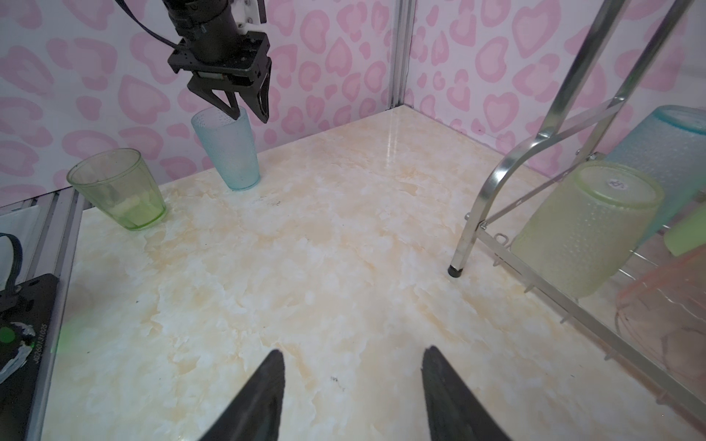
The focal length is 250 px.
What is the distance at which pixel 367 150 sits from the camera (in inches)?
20.27

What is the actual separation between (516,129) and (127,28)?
0.696m

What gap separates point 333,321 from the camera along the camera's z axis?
275 mm

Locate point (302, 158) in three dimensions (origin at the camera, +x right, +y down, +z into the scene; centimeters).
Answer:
(-10.0, -12.1, 50.0)

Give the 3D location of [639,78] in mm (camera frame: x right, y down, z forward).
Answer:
(320, -150, 273)

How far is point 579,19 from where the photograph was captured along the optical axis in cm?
36.7

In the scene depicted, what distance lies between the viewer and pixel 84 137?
16.74 inches

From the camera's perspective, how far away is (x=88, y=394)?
0.233 m

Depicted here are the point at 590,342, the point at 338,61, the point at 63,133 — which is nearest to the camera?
the point at 590,342

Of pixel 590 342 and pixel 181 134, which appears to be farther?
pixel 181 134

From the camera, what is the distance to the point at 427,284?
30.2 centimetres

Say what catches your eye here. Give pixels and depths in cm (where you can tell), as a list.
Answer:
- yellow-green tumbler (585, 229): 19.1 cm
- clear green tumbler (118, 186)

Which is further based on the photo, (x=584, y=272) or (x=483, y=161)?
(x=483, y=161)

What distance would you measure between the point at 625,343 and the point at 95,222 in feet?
2.100

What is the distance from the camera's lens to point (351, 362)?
0.246 metres

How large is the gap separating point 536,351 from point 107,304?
482 mm

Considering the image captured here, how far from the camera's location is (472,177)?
444mm

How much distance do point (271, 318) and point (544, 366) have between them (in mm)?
282
